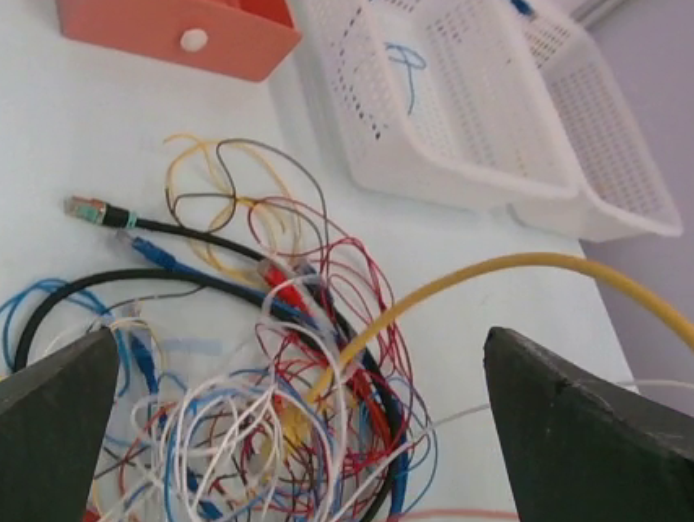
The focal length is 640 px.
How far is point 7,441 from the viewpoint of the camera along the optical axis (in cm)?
9.2

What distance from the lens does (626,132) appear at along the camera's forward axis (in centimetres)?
90.3

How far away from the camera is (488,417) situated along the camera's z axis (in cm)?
57.8

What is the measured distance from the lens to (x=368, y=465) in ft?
1.457

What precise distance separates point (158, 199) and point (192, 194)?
0.096ft

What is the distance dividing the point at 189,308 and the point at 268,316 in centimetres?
6.3

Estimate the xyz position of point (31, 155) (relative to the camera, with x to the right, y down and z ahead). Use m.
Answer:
(-0.204, -0.068, 0.397)

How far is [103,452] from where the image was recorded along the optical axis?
1.117ft

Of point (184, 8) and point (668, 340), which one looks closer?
point (184, 8)

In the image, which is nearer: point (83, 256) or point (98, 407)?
point (98, 407)

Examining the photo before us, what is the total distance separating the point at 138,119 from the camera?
1.532ft

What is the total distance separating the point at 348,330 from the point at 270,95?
23.2 centimetres

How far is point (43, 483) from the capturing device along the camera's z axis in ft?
0.342

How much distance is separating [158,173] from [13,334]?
6.45 inches

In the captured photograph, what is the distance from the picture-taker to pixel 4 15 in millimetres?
430

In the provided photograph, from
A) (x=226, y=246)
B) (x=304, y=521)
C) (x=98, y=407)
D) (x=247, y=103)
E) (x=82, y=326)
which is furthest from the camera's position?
(x=247, y=103)

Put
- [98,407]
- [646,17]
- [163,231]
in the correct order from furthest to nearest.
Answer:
[646,17], [163,231], [98,407]

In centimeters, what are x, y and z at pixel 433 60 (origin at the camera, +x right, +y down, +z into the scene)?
(10.5, -24.6, 79.2)

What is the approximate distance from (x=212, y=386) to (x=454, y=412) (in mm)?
239

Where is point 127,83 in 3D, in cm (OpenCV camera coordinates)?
(-16.8, -13.5, 47.5)

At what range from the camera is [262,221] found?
502 mm

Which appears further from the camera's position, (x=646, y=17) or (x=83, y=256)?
(x=646, y=17)

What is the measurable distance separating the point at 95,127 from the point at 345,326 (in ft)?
0.780
